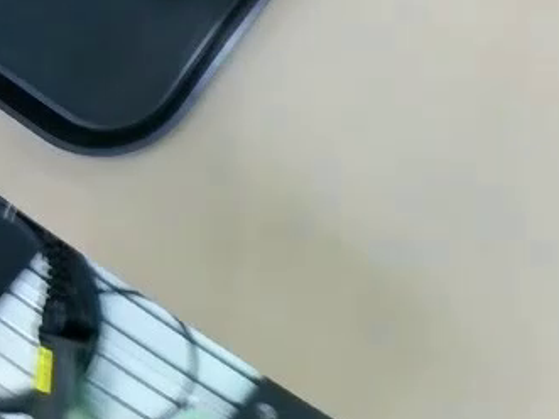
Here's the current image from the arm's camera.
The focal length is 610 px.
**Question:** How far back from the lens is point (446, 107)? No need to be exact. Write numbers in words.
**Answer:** Thirty-four centimetres

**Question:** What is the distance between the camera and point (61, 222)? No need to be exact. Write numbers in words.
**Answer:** Thirty-five centimetres

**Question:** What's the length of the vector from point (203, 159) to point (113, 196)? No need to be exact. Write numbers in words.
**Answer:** Six centimetres

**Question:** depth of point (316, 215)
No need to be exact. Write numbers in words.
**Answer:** Thirty-five centimetres

